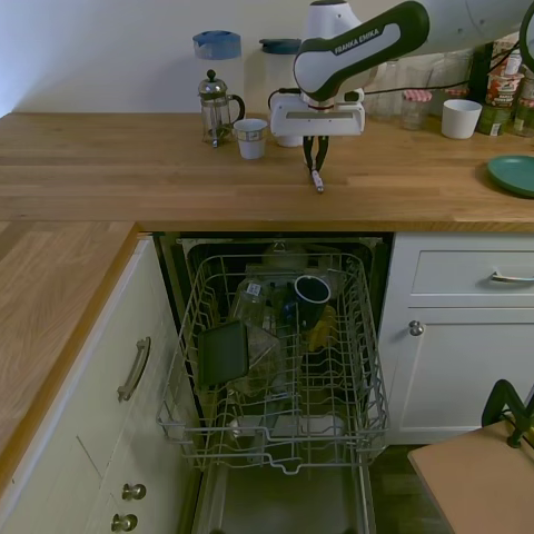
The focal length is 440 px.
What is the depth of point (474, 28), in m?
0.58
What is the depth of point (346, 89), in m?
0.76
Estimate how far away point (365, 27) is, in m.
0.64
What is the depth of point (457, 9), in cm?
57.0
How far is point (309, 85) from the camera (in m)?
0.73
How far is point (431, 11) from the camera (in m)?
0.58
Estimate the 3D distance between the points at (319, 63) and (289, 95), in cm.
20.0
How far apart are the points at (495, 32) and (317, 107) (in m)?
0.39
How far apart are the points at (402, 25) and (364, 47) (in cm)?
6.6
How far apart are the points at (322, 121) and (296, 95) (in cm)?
7.6
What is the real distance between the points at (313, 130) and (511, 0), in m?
0.47
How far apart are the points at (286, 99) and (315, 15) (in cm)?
16.5
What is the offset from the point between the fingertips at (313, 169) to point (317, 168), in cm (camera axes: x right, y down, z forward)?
1.0, 0.0, -1.3
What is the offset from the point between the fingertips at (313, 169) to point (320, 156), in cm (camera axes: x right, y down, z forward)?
1.6, -2.2, -3.4
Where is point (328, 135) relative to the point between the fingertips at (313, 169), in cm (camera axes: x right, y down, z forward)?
3.1, -6.0, -6.8
